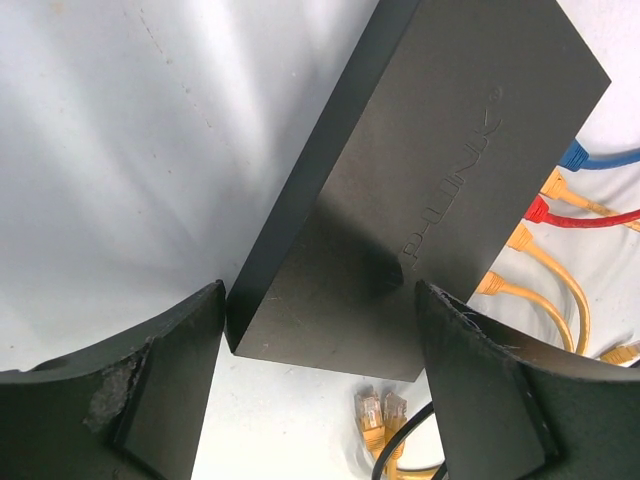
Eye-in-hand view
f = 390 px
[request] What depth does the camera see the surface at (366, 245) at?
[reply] About 14.3 centimetres.
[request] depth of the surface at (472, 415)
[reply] About 9.3 centimetres.
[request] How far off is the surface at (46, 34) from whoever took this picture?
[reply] About 9.9 centimetres.
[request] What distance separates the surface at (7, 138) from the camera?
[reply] About 10.4 centimetres.
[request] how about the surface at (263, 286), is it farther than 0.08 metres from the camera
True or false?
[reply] True.
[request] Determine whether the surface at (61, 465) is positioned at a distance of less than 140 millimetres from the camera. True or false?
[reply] True.
